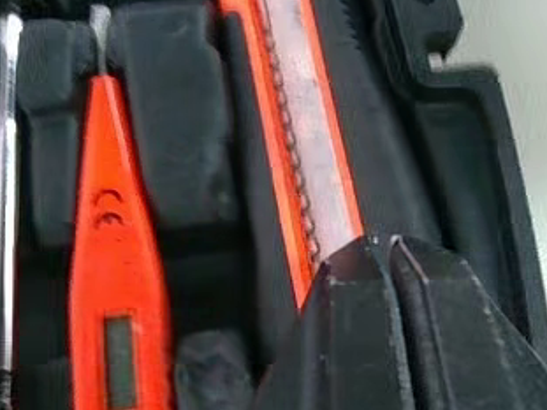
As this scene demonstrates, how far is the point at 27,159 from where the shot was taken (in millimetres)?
142

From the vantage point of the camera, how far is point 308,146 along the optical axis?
5.42 inches

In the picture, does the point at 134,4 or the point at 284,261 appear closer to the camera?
the point at 284,261

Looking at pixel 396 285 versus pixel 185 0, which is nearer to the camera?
pixel 396 285

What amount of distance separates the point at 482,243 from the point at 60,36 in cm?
9.5

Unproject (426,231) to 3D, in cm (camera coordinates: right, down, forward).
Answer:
(2.9, 0.5, 12.9)

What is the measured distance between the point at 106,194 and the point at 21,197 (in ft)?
0.058

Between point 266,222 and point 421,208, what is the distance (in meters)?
0.030

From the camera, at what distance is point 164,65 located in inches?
5.75

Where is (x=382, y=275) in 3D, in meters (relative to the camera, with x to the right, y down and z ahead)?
(0.012, 0.008, 0.077)

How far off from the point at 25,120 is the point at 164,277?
0.044 m

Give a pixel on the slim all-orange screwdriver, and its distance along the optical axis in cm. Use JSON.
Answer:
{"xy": [120, 384], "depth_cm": 12.1}

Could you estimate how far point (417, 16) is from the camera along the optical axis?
144mm

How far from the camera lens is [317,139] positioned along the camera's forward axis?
5.39 inches

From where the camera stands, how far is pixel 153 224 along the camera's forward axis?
0.445ft

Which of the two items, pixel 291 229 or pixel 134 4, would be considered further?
pixel 134 4

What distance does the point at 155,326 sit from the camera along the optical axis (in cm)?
12.5

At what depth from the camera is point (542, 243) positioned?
5.73 inches
